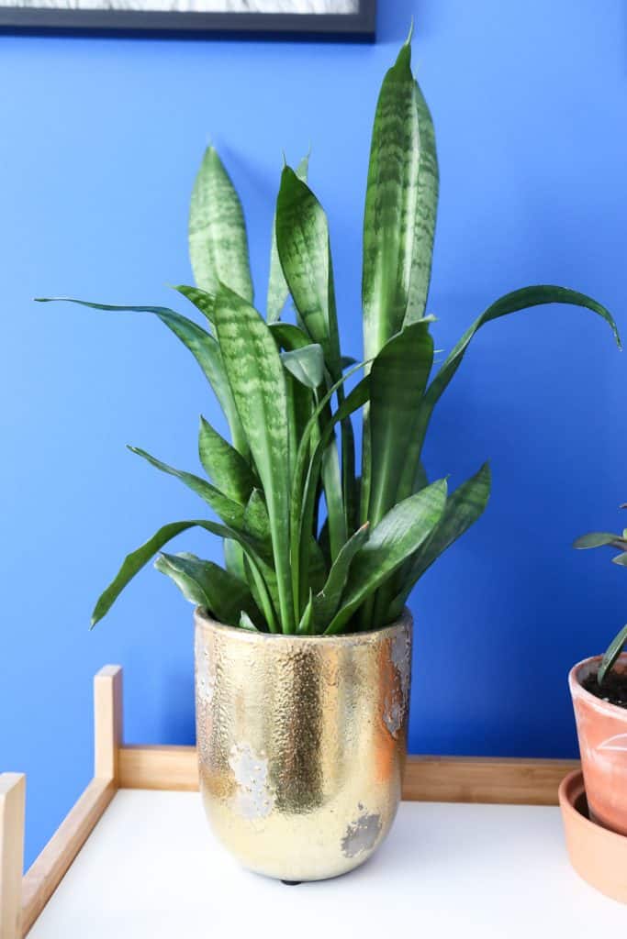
The longest side of the pot rim at (339, 637) is approximately 15 cm.
The real-world width of the gold ceramic pot at (302, 744) is close to 15 cm.
The camera's distance to the pot rim at (339, 637) comes out to 91 cm.
